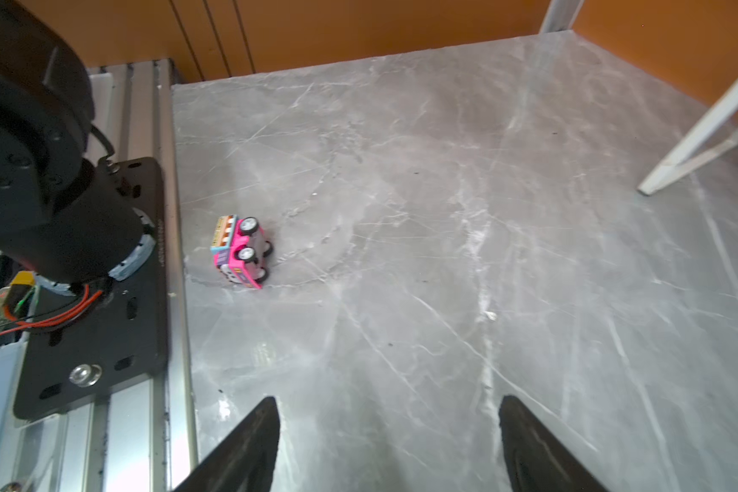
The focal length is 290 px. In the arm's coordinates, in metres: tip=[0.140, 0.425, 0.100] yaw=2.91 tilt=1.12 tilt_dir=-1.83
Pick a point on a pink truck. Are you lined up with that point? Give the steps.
Pink truck: pixel (242, 248)
Going straight down, the gripper lands at: (377, 440)
Gap right in the picture ~ -0.097 m
Gap up in the picture ~ 0.105 m
Picture right, in the arm's axes = (cos(yaw), sin(yaw)) = (cos(2.91), sin(2.91)) = (-0.973, 0.230)
Picture up, in the arm's axes = (-sin(yaw), cos(yaw)) = (-0.230, -0.973)
Move = gap right * picture right + gap up * picture up = -0.097 * (-0.973, 0.230) + 0.105 * (-0.230, -0.973) = (0.070, -0.124) m
New position = tip + move = (0.140, 0.425) + (0.070, -0.124) = (0.210, 0.301) m
Distance to move = sqrt(0.070**2 + (-0.124)**2) = 0.142 m
Lined up (within 0.02 m)? 0.142 >= 0.02, so no
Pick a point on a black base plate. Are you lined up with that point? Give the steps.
Black base plate: pixel (120, 342)
Going straight down, the gripper lands at: (377, 440)
Gap right in the picture ~ -0.159 m
Gap up in the picture ~ 0.048 m
Picture right, in the arm's axes = (cos(yaw), sin(yaw)) = (cos(2.91), sin(2.91)) = (-0.973, 0.230)
Picture up, in the arm's axes = (-sin(yaw), cos(yaw)) = (-0.230, -0.973)
Move = gap right * picture right + gap up * picture up = -0.159 * (-0.973, 0.230) + 0.048 * (-0.230, -0.973) = (0.144, -0.083) m
New position = tip + move = (0.140, 0.425) + (0.144, -0.083) = (0.284, 0.342) m
Distance to move = sqrt(0.144**2 + (-0.083)**2) = 0.166 m
Lined up (within 0.02 m)? 0.166 >= 0.02, so no
